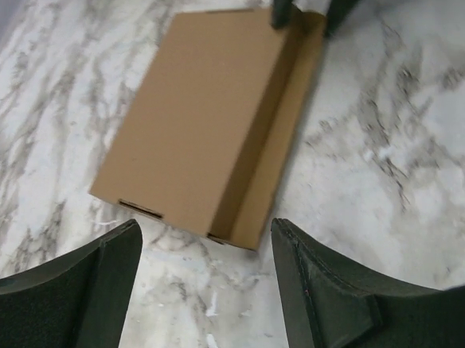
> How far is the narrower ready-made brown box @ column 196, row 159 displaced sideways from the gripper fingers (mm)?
left by 11 millimetres
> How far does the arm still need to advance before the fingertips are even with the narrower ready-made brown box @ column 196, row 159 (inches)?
3.4 inches
